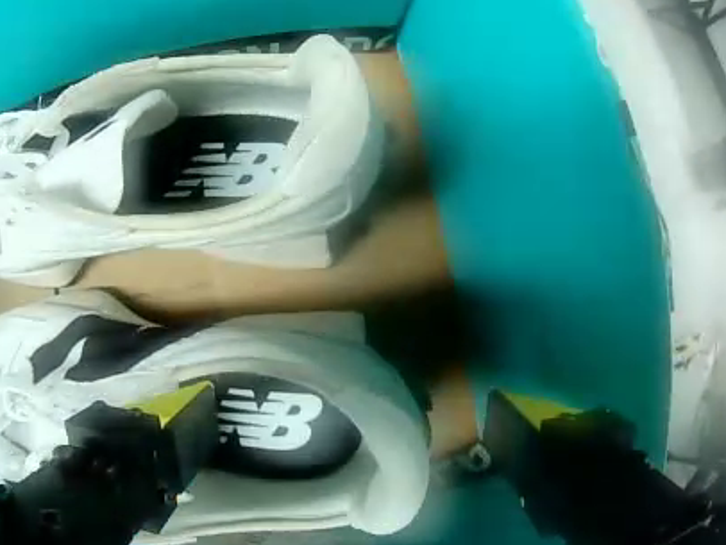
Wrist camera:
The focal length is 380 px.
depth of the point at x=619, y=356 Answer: 4.1 in
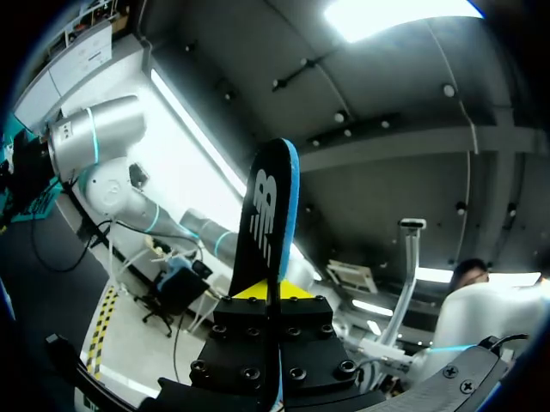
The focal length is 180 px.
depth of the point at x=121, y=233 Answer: 82.7 in
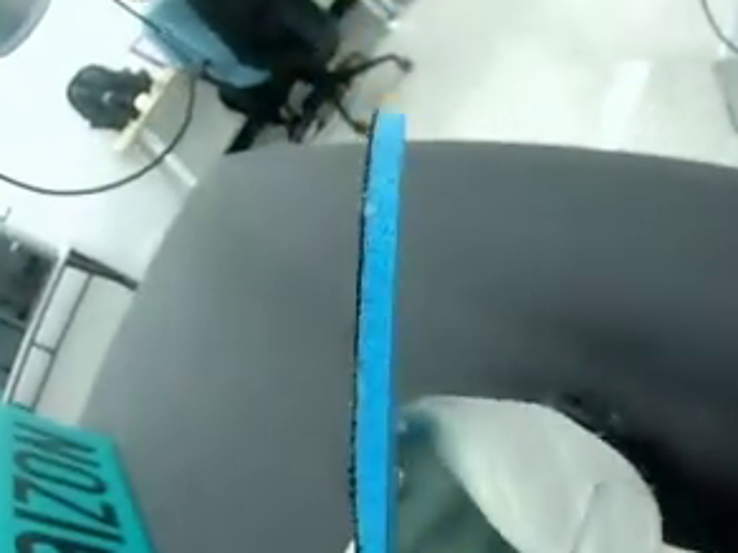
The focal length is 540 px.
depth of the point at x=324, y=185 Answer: 18.4 in
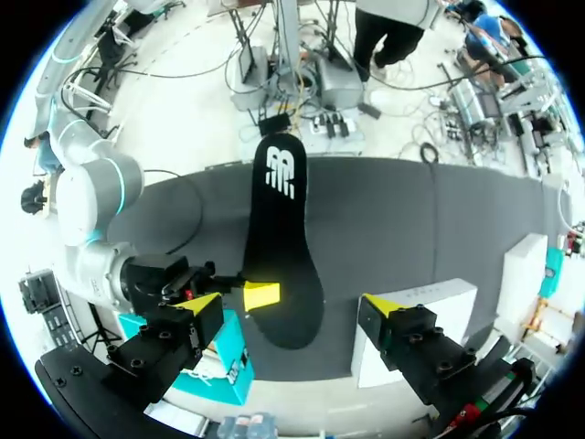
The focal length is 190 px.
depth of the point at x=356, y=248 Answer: 18.5 in
